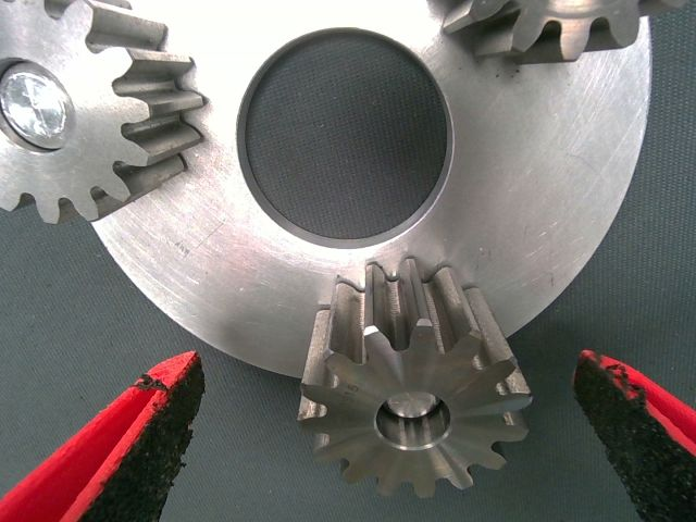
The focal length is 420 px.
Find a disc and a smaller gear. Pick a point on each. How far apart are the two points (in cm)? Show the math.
Disc: at (523, 203), depth ≈ 10.4 cm
Smaller gear: at (414, 386), depth ≈ 8.5 cm
Difference in the image plane ≈ 5.0 cm
Depth difference = 10.4 - 8.5 = 1.9 cm
Distance = √(difference in the image plane² + depth difference²) = √(5.0² + 1.9²) = 5.3 cm
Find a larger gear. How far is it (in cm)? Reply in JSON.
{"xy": [95, 135], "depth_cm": 7.5}
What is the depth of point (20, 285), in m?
0.13
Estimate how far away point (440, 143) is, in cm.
10.4
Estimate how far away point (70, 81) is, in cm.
7.1
